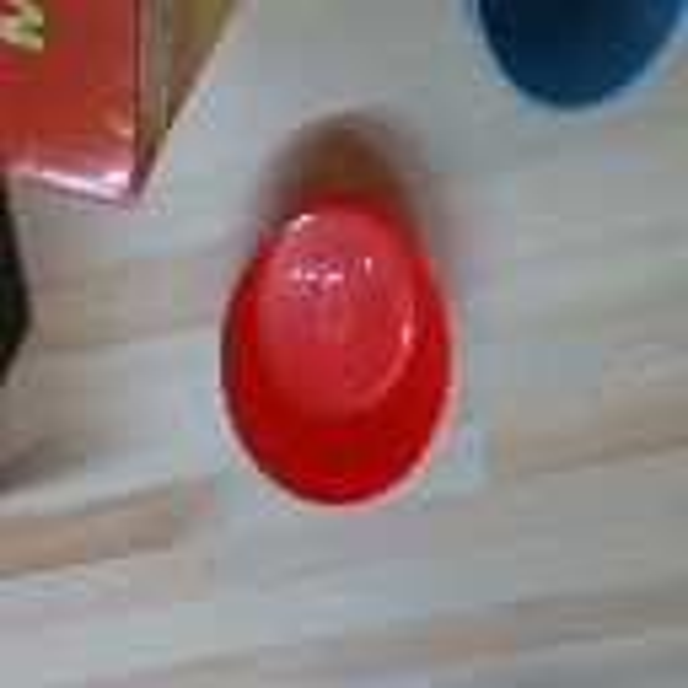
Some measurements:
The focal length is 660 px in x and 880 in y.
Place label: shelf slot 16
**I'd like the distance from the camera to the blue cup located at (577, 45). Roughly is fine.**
0.26 m

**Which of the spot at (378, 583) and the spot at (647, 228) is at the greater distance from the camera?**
the spot at (378, 583)

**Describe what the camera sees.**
A shiny red cup or bowl sits near the middle of a pale wooden tabletop. Part of a red box with yellow lettering is at the top left, and part of a blue container is at the top right. A dark object is just visible at the left edge.

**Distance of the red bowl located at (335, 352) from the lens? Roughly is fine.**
0.37 m

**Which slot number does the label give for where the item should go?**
Slot 16

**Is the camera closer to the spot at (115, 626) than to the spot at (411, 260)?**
no

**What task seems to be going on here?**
The camera seems to be positioned over the red container, perhaps to pick it up, though no action is visible.

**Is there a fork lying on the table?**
No, there is no fork in view.

